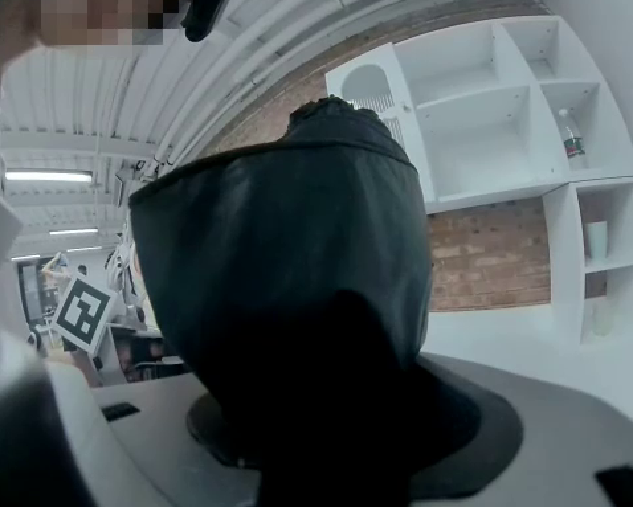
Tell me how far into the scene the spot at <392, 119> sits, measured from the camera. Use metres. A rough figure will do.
0.55 m

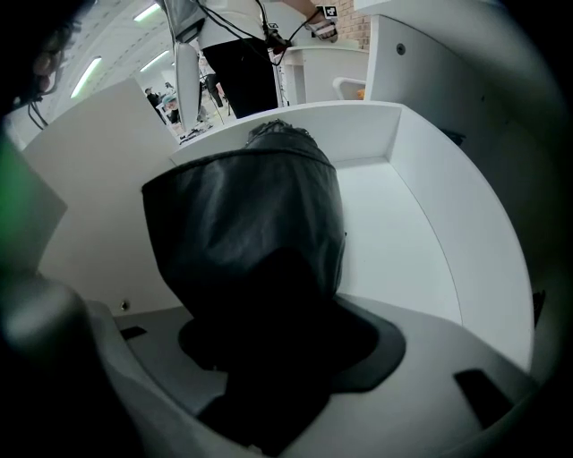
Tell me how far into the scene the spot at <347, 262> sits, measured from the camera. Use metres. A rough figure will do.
0.11 m

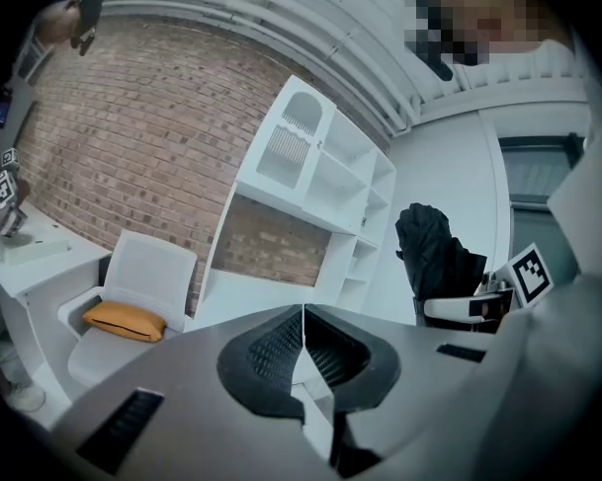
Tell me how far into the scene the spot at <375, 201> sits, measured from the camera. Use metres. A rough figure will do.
1.01 m

